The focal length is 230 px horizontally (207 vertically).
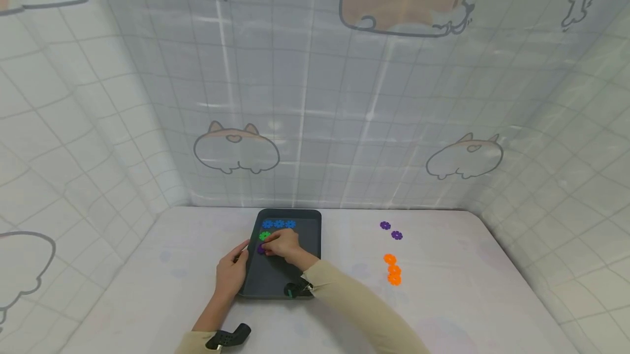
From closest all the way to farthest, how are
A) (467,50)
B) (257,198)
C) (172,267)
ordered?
(467,50) → (172,267) → (257,198)

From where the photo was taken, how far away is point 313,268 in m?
0.462

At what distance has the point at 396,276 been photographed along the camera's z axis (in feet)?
1.867

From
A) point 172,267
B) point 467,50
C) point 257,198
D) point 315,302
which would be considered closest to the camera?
point 467,50

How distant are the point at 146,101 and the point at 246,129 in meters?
0.215

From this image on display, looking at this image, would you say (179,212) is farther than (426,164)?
Yes

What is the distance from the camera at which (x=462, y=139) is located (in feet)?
1.921

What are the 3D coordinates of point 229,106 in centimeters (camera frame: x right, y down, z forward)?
(-20.4, -17.0, 49.4)

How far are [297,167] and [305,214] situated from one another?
16.5 cm

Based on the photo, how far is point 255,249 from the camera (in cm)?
61.2

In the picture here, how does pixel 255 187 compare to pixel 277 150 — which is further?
pixel 255 187

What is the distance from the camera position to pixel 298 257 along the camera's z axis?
49.8 centimetres

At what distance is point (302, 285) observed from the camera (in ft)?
1.533

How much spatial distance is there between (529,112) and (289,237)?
663mm

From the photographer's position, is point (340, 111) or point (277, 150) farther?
point (277, 150)

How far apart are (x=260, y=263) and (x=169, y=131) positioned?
0.424 m

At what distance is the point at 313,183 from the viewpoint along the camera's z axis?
67.5 cm

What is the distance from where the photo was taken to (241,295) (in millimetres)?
511

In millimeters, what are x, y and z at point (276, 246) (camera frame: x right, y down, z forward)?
(-109, 178, 530)

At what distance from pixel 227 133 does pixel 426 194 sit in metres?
0.611

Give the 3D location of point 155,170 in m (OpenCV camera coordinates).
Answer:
(-0.452, -0.019, 0.612)

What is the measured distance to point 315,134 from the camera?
558 mm

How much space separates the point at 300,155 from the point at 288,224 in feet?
0.796
